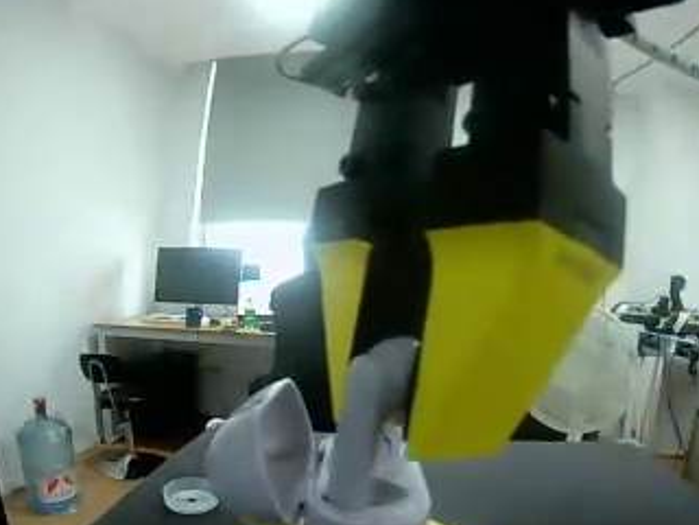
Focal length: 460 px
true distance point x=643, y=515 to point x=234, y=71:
3.18m.
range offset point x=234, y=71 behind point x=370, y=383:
2.83m.
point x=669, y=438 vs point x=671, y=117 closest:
Point x=669, y=438.
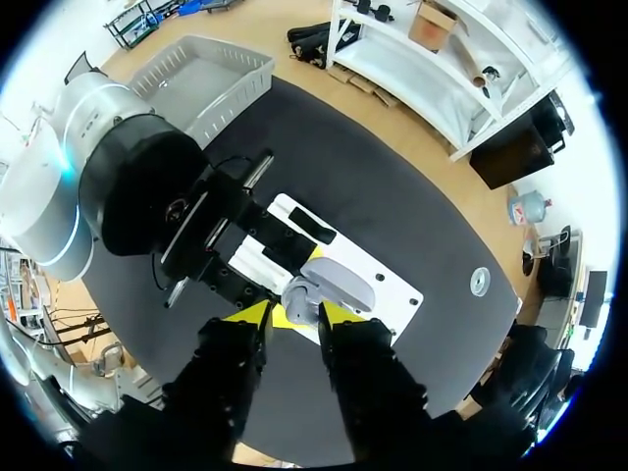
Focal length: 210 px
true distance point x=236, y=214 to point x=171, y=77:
0.55m.
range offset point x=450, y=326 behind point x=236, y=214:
0.17m.
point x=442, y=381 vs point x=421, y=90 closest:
Point x=442, y=381.
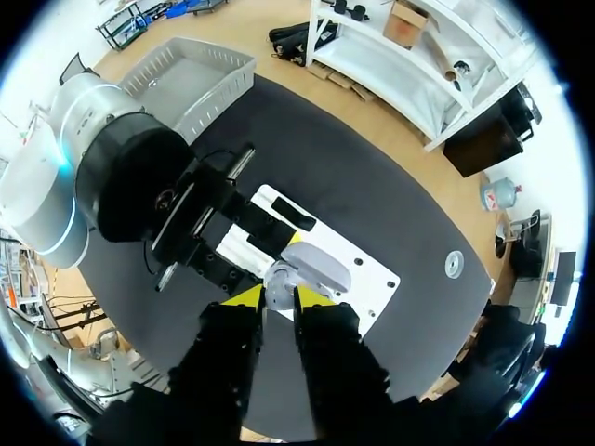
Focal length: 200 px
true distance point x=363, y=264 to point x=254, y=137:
0.29m.
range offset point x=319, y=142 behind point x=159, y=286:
0.21m.
